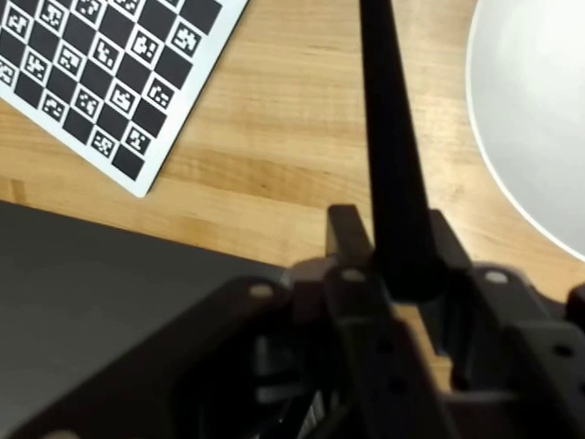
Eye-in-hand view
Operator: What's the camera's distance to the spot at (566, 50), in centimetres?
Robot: 25.4 cm
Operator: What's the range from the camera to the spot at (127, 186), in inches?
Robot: 16.7 in
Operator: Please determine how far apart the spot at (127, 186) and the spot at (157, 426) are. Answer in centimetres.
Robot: 35.0 cm
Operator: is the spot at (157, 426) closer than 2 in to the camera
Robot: no
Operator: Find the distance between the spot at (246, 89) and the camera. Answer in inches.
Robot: 14.0 in
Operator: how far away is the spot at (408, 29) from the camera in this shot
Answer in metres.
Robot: 0.308 m
